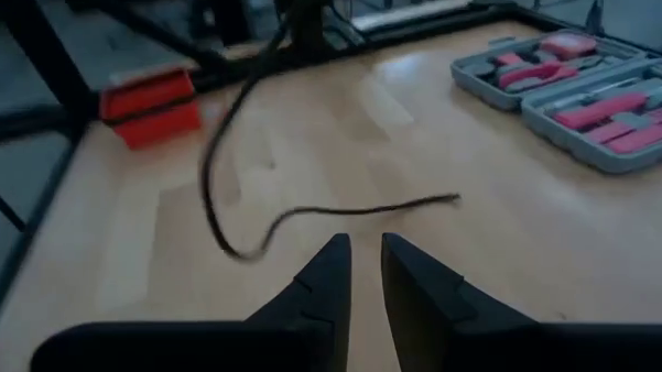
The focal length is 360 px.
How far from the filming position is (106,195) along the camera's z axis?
0.395 metres

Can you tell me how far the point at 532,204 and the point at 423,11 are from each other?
0.541 m

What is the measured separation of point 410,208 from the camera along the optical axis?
319 millimetres

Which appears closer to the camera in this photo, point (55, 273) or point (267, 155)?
point (55, 273)

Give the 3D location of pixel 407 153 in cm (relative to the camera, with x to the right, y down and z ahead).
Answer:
(8.1, -3.5, 38.1)

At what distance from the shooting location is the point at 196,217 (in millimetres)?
348

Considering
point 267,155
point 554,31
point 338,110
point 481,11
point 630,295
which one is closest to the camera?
point 630,295

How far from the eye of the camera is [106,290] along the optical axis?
0.963ft

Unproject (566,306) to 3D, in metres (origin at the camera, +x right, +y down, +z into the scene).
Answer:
(0.155, 0.080, 0.232)

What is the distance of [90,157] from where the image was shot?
464 mm

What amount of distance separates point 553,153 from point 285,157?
27.6 centimetres

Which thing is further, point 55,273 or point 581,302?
point 55,273

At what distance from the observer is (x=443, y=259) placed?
27.4 cm

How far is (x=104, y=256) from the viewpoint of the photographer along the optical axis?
32.3 cm

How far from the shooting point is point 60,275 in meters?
0.312

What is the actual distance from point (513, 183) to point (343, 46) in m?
0.382

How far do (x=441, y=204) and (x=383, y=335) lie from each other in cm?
13.3

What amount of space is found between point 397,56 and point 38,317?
55.7cm

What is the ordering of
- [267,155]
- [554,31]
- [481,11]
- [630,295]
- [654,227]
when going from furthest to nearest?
[481,11] → [554,31] → [267,155] → [654,227] → [630,295]

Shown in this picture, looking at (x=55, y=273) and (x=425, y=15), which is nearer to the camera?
(x=55, y=273)

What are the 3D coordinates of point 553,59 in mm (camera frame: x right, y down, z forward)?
(293, -166, 465)

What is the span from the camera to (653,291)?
0.764 ft

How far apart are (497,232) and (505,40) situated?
0.365m
